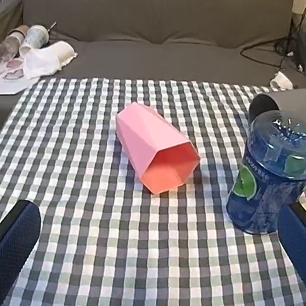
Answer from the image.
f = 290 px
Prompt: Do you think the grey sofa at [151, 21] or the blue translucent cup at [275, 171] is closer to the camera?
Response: the blue translucent cup

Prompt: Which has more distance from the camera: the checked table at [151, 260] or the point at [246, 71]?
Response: the point at [246, 71]

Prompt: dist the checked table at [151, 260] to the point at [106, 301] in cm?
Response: 5.5 centimeters

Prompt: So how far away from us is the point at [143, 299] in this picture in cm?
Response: 22.3 centimeters

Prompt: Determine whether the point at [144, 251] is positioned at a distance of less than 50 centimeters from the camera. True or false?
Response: true

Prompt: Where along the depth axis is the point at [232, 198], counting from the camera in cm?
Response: 26.6 centimeters

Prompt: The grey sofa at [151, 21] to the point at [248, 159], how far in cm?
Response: 95.8 centimeters

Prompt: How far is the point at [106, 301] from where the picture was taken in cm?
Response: 21.9 centimeters

